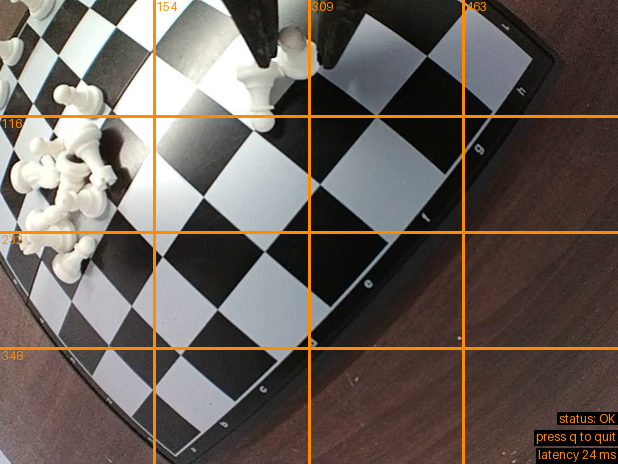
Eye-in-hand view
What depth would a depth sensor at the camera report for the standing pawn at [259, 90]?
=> Approximately 0.106 metres
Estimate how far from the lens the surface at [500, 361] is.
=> Approximately 0.123 metres
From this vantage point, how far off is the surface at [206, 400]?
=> Approximately 0.130 metres
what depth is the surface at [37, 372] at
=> Approximately 0.176 metres
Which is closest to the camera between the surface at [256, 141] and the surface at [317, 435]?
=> The surface at [256, 141]
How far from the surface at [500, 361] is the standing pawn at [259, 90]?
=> Approximately 0.155 metres
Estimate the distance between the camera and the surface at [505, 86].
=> Approximately 0.099 metres
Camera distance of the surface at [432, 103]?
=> Approximately 0.105 metres
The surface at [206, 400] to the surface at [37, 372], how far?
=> Approximately 0.169 metres
